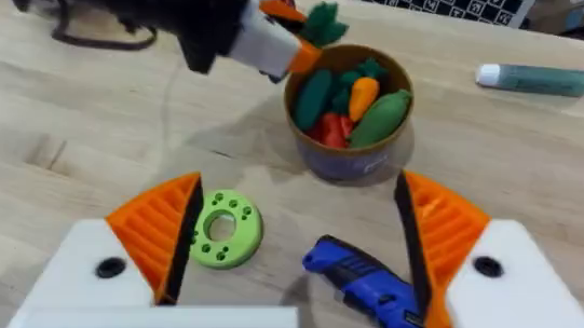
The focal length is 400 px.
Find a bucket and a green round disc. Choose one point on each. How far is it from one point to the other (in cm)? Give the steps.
Bucket: pixel (336, 164), depth ≈ 42.1 cm
Green round disc: pixel (218, 255), depth ≈ 43.4 cm
Difference across the image ≈ 16.2 cm
Depth difference = 43.4 − 42.1 = 1.3 cm
Straight-line distance = √(difference across the image² + depth difference²) = √(16.2² + 1.3²) = 16.3 cm
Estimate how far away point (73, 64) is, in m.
0.609
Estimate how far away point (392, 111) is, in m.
0.406
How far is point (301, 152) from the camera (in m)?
0.461
